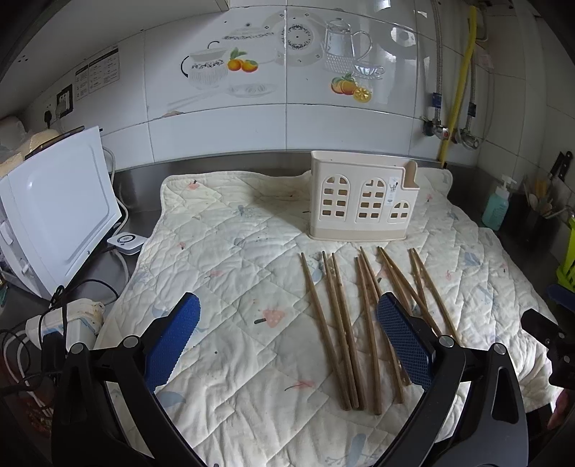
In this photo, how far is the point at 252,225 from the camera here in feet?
1.38

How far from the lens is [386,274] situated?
31.4cm

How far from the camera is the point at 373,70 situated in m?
0.39

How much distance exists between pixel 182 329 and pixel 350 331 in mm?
204

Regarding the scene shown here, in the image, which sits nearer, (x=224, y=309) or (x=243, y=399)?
(x=243, y=399)

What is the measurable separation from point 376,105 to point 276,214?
35.5 cm

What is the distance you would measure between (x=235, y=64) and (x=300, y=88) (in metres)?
0.15

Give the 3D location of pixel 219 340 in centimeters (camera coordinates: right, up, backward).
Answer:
(-8.0, -12.3, -22.3)

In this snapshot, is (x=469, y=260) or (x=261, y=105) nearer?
(x=469, y=260)

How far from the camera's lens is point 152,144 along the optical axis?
1.423 feet

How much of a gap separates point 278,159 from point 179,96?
10.94 inches

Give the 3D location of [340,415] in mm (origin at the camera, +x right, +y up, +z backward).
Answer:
(49, -175, -153)

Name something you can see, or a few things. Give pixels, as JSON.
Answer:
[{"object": "notice", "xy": [97, 74]}]

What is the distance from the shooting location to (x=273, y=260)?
33.9 centimetres

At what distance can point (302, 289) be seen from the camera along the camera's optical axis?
0.29 metres

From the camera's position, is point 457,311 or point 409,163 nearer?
point 457,311

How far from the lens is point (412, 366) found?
6.7 cm

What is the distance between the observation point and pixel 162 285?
0.935 feet
